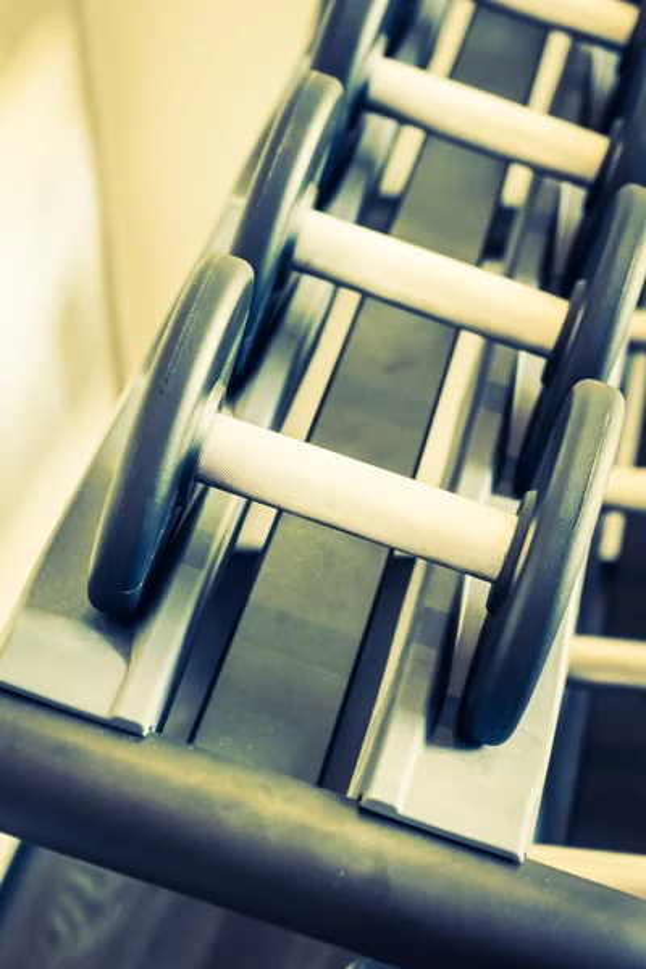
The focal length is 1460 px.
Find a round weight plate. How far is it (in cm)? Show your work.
Position in the image: (541, 566)
Opposite edges: (480, 740), (606, 385)
Span in pixels = sqrt((606 - 480)^2 + (740 - 385)^2) = 377 px
Real span: about 16.3 cm
Distance from the camera = focal length * real span / span in pixels = 1460 * 16.3 / 377 = 63.1 cm
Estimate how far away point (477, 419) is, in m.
0.82
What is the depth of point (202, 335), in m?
0.64
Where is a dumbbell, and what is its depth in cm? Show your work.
Position in the image: (351, 498)
Opposite edges: (138, 420), (578, 570)
Span in pixels = sqrt((578 - 138)^2 + (570 - 420)^2) = 465 px
Real span: about 20.7 cm
Distance from the camera = focal length * real span / span in pixels = 1460 * 20.7 / 465 = 65.0 cm
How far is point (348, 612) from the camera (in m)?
0.76
